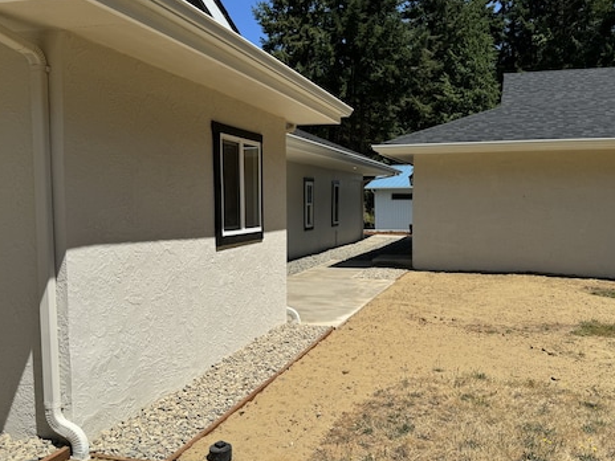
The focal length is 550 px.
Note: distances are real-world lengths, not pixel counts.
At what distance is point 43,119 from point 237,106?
263 cm

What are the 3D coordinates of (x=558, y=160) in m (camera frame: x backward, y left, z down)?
(-11.91, -5.53, -1.53)

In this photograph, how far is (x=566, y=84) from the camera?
1527cm

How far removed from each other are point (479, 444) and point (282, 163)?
445cm

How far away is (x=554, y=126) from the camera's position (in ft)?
39.6

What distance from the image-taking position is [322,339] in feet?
22.1

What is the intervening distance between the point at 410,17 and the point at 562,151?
1185 inches

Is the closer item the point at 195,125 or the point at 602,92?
the point at 195,125

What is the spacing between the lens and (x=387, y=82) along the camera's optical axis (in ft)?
105

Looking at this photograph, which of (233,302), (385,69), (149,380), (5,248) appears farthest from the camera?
(385,69)

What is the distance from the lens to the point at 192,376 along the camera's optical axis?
5.15m

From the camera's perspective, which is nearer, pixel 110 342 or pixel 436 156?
pixel 110 342

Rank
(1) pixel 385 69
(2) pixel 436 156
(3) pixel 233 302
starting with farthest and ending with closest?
(1) pixel 385 69 → (2) pixel 436 156 → (3) pixel 233 302

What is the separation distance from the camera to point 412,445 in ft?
12.3

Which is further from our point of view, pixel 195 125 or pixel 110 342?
pixel 195 125

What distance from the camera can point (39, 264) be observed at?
3592 mm

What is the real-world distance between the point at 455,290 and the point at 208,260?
628 cm

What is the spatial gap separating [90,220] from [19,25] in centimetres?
124

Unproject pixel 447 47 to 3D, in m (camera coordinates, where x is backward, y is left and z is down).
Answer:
(-36.02, -9.18, -12.02)

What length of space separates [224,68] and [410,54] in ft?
98.4

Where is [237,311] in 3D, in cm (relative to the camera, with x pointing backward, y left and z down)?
(-605, 75, 88)

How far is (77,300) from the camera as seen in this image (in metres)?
3.66

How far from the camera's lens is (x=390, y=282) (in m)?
11.2
